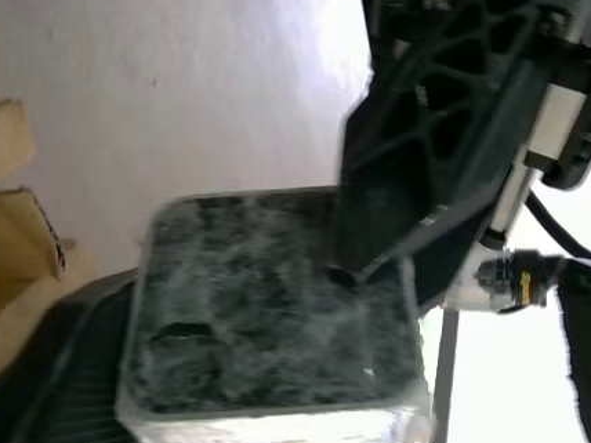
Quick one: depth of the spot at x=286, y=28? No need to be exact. about 40 centimeters
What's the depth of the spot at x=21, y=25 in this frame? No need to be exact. about 19 centimeters
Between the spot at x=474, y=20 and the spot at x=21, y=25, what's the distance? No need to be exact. about 15 centimeters
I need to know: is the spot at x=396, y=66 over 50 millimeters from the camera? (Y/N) Y
